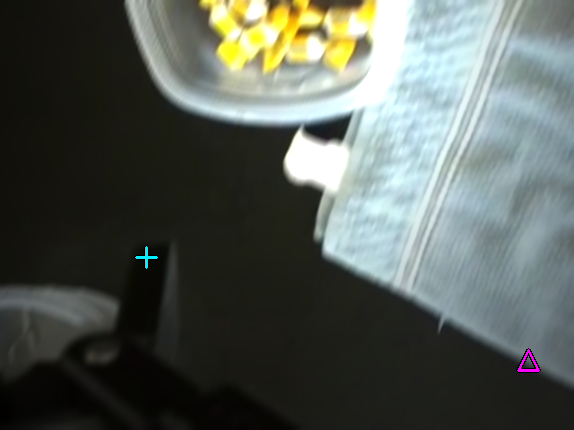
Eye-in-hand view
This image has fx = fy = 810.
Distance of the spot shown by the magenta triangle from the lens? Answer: 54.5 cm
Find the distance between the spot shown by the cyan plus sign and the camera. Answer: 15.0 cm
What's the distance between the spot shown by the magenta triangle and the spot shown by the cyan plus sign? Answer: 44.6 cm
